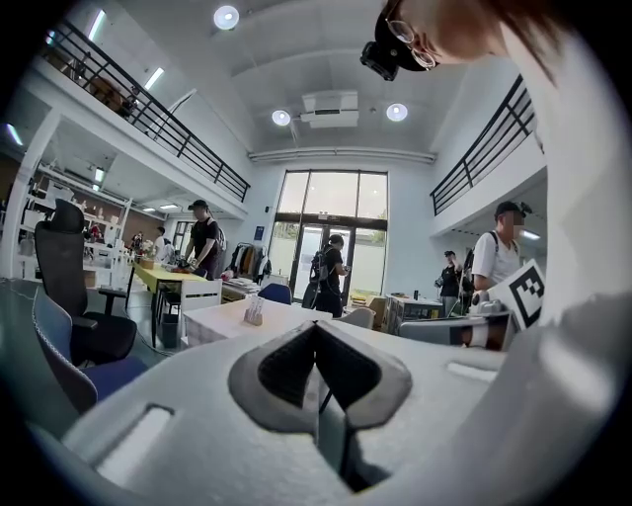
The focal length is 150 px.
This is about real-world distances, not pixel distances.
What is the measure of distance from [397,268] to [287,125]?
5.833m

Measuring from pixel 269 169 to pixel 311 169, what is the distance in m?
1.588

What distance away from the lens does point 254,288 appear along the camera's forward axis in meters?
3.397

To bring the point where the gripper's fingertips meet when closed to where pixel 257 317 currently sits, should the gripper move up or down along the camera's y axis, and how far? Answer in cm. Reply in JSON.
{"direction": "down", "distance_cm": 30.8}

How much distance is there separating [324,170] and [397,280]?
4.189 metres

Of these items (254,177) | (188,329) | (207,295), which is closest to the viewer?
(188,329)

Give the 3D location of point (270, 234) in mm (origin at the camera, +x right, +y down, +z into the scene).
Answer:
(-1471, -492, 4687)

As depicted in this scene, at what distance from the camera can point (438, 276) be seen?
332.3 centimetres

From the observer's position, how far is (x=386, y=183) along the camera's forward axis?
4.290 m

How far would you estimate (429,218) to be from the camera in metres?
3.606

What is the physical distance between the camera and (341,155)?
4223 mm

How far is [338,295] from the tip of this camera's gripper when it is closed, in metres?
1.954

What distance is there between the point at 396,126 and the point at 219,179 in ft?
18.570

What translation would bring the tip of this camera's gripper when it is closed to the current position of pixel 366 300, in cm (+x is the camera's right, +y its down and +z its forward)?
(120.4, 115.6, 321.0)

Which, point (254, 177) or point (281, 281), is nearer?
point (281, 281)

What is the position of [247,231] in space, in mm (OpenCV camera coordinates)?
(-2256, -601, 4660)

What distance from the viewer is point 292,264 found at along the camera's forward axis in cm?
447.7

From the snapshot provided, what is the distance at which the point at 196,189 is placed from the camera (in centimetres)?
285.4

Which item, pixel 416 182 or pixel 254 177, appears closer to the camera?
pixel 416 182

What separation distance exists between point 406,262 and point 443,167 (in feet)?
9.654

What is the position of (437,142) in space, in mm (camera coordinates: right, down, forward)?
(3528, -3094, 3007)

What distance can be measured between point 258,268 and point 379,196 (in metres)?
4.199

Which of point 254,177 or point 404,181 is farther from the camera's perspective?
point 254,177

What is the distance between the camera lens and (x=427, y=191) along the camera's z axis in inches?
146.79

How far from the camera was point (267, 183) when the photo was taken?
4.892 m

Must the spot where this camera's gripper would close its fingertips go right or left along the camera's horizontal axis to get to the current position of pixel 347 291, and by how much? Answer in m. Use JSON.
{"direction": "right", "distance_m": 0.873}

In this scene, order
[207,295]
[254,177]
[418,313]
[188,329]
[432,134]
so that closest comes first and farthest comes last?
[188,329]
[207,295]
[418,313]
[432,134]
[254,177]
